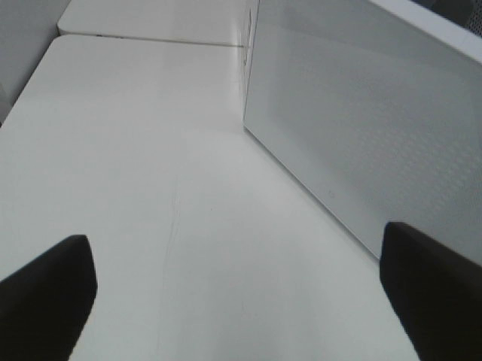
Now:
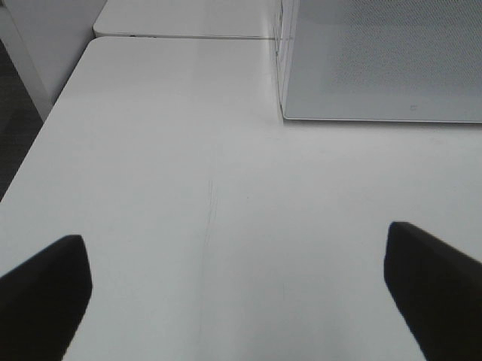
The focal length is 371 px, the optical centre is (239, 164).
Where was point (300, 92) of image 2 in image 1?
[265, 104]
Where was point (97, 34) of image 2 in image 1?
[61, 32]
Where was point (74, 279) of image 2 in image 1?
on the gripper
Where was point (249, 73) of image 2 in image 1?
[217, 80]
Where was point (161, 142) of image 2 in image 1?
[125, 149]
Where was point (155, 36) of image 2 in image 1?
[122, 37]
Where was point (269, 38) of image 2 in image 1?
[238, 46]
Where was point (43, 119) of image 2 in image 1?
[1, 120]
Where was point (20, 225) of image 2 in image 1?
out of view
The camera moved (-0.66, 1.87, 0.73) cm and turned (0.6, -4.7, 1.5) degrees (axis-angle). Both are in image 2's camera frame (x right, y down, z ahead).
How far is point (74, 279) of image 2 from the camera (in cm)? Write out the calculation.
Same point in image 1: it moves with the camera, so can't triangulate
Depth ≈ 11.0 cm
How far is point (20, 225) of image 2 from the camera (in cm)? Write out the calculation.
Same point in image 1: out of view, so can't triangulate
Depth ≈ 43.9 cm
